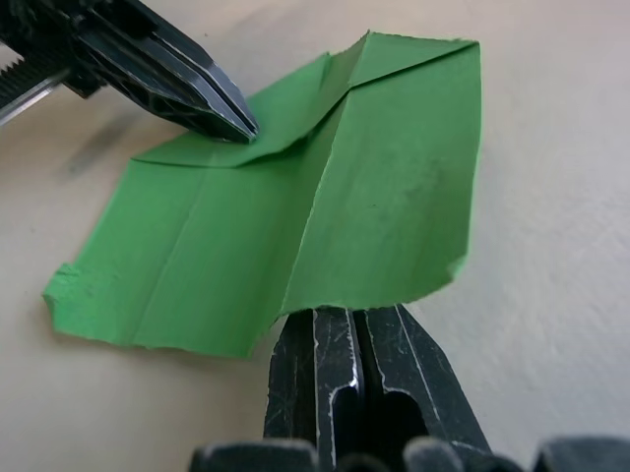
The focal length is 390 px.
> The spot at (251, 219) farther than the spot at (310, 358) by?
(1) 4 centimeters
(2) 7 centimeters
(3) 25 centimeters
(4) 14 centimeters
2
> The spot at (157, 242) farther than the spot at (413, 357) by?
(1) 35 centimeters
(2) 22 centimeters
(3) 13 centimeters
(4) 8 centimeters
4
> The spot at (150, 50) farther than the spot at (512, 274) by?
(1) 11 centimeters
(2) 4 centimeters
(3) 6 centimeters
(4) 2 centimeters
2
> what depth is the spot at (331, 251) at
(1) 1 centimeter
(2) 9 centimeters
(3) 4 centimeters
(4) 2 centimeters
2
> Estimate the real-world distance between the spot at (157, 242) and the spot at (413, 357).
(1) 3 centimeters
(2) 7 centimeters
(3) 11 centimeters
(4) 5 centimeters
3
